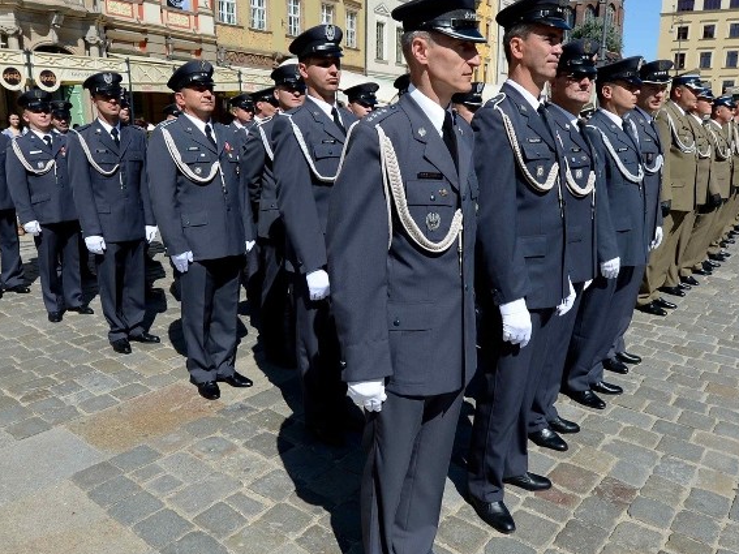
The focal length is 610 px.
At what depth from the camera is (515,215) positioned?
2.78 m

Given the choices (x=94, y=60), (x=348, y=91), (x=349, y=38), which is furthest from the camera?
(x=349, y=38)

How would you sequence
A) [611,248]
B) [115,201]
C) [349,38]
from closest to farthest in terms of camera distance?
1. [611,248]
2. [115,201]
3. [349,38]

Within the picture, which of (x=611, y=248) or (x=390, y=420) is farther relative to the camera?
(x=611, y=248)

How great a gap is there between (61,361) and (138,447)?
1.91 meters

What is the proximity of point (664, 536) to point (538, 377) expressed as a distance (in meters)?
1.01

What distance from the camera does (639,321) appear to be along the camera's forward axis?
6287 mm

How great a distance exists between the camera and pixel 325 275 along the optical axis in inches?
144

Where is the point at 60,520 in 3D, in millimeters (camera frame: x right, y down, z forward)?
(-1534, 1228, 3276)

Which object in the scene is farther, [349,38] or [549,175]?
[349,38]

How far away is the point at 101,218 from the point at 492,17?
43962 millimetres

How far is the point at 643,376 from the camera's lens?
16.0ft

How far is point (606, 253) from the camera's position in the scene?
4.01 meters

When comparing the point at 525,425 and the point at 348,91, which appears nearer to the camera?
the point at 525,425

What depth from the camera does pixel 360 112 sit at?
728cm

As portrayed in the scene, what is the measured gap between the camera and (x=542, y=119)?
121 inches

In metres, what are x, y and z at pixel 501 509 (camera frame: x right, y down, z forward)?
(0.69, 1.20, 3.09)

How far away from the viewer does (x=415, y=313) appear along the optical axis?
2264 mm

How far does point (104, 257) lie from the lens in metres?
5.76

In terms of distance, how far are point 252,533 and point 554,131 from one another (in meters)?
2.54

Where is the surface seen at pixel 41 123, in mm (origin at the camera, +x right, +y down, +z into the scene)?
(-3407, -1615, 6896)

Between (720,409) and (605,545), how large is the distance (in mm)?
2020

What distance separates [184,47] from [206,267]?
2026 cm
